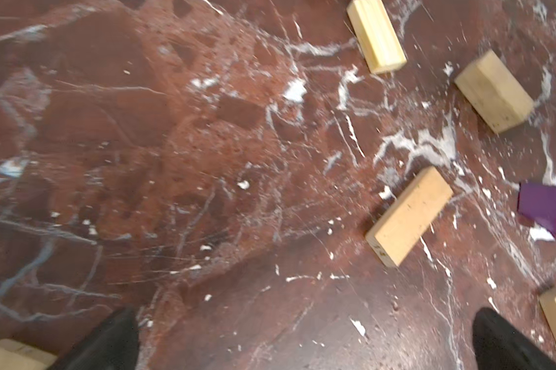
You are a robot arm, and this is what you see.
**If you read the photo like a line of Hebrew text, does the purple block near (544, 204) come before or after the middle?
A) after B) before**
B) before

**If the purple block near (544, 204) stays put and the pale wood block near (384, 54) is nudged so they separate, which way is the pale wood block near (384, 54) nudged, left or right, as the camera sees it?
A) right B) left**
B) left

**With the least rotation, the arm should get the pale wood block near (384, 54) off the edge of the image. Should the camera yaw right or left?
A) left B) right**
A) left

